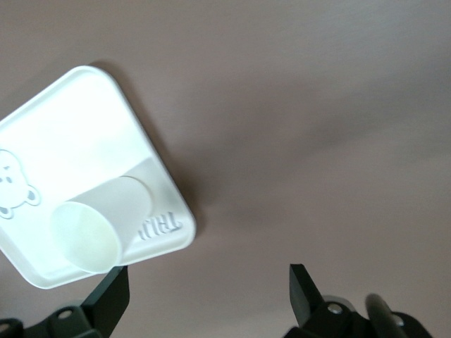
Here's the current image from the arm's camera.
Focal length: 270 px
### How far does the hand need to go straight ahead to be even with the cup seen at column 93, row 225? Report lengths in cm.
The axial distance from the jaws to the cup seen at column 93, row 225 is 11.7 centimeters.

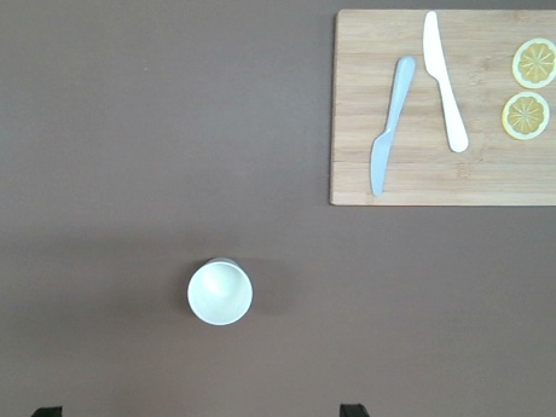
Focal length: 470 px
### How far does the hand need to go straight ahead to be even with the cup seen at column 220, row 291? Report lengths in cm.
The axial distance from the jaws to the cup seen at column 220, row 291 is 42.9 centimeters.

